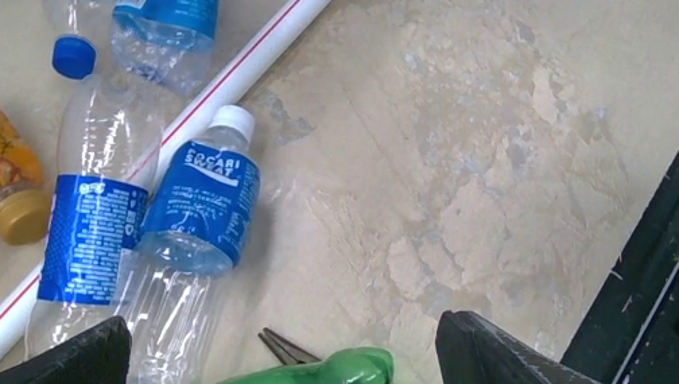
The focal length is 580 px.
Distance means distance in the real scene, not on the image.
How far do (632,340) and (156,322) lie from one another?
30.2 centimetres

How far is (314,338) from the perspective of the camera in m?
0.384

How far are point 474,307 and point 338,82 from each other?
0.668 ft

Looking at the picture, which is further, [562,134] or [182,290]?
[562,134]

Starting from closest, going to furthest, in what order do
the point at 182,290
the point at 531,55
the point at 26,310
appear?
the point at 182,290, the point at 26,310, the point at 531,55

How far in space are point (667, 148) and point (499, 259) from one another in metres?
0.158

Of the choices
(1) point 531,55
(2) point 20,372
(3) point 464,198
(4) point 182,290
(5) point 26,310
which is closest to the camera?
(2) point 20,372

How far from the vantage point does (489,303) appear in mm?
391

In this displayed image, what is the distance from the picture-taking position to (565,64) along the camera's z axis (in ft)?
1.542

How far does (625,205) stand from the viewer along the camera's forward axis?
41.9cm

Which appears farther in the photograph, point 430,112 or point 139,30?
point 430,112

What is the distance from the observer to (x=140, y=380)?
30.9 centimetres

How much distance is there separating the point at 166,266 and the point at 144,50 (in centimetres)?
16.0

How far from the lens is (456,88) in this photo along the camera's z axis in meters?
0.463

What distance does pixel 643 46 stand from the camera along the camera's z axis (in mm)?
476

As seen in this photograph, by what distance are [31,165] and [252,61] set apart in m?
0.180

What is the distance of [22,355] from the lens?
1.238 feet

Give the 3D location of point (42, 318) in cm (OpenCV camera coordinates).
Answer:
(-17.7, 7.5, 33.6)

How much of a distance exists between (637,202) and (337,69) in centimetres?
24.6

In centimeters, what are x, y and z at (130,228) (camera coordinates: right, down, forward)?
(-13.1, 2.3, 35.8)

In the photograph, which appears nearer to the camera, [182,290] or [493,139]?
[182,290]

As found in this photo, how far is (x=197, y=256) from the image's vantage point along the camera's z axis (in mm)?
349

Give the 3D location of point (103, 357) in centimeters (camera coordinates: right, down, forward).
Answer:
(-5.1, 3.6, 12.2)
